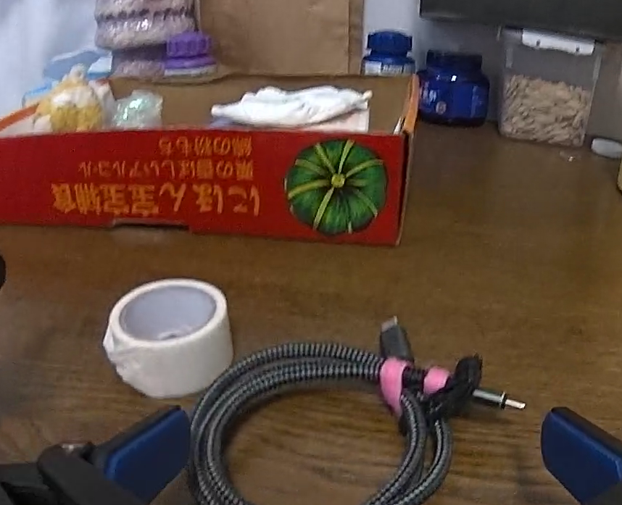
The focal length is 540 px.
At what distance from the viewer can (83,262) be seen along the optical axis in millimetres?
308

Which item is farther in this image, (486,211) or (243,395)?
(486,211)

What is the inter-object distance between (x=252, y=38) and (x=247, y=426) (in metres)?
0.53

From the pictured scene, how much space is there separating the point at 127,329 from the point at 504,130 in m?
0.47

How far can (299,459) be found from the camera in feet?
0.57

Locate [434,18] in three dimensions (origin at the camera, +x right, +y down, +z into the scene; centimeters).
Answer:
(12.0, -24.0, 50.3)

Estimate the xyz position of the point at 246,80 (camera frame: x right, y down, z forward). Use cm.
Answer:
(-6.5, -16.7, 50.6)

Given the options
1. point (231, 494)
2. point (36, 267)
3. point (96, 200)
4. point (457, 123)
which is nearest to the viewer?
point (231, 494)

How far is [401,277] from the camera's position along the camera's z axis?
28.6 centimetres

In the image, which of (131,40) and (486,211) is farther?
(131,40)

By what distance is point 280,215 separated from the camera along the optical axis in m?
0.32

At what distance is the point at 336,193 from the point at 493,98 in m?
0.38

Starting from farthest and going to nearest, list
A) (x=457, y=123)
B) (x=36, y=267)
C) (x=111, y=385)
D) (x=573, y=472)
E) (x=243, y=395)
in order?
(x=457, y=123)
(x=36, y=267)
(x=111, y=385)
(x=243, y=395)
(x=573, y=472)

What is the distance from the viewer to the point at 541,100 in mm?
516

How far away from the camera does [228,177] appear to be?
1.021 ft

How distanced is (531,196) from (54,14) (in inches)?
30.15

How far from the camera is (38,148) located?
324mm

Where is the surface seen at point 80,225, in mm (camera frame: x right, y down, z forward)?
(-161, -20, 351)

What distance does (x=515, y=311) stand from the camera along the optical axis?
0.838ft

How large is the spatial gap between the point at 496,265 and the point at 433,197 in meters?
0.11

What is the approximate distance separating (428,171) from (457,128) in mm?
168

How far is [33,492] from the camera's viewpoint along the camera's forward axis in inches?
3.01
